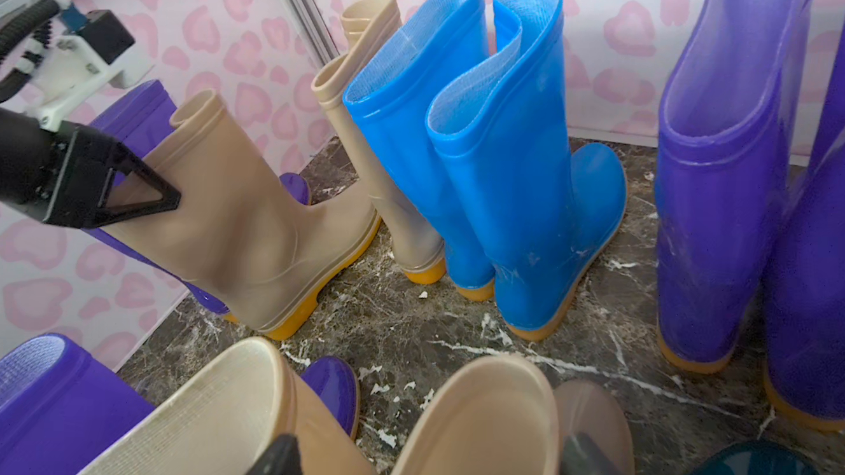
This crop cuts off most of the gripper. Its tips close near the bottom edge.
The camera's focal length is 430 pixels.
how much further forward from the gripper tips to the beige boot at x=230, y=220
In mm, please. 321 millimetres
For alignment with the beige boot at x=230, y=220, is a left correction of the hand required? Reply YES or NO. YES
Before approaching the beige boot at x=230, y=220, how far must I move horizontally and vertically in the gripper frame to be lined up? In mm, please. left 201 millimetres and down 111 millimetres
